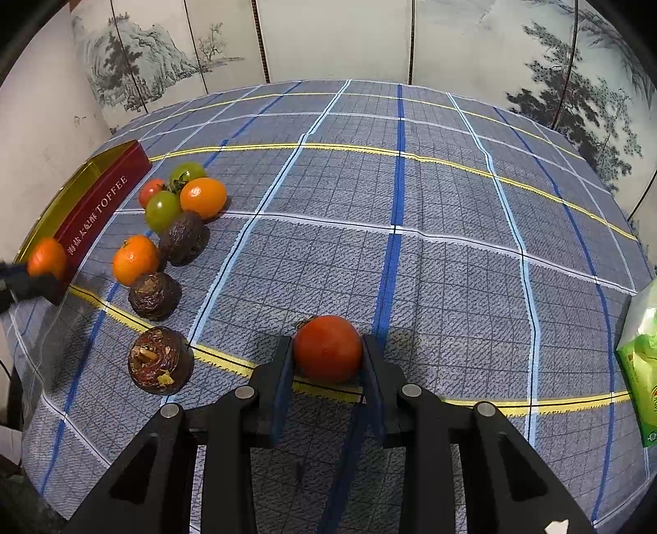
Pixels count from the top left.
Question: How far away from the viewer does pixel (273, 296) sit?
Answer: 146 millimeters.

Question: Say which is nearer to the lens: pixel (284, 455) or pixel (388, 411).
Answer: Pixel (388, 411).

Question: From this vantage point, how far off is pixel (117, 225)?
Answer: 208 millimeters.

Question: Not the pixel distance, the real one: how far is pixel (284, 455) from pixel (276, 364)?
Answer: 51 millimeters.

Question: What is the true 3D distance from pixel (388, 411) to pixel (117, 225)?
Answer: 305 millimeters.

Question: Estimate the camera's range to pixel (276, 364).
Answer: 92 millimeters.

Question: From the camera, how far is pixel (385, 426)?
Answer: 63 millimeters.

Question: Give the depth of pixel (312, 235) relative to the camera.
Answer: 170 millimeters.

